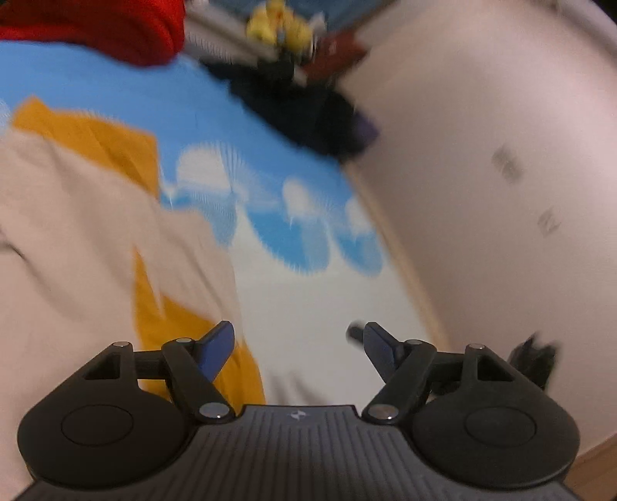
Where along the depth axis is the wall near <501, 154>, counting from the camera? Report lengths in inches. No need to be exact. 39 inches
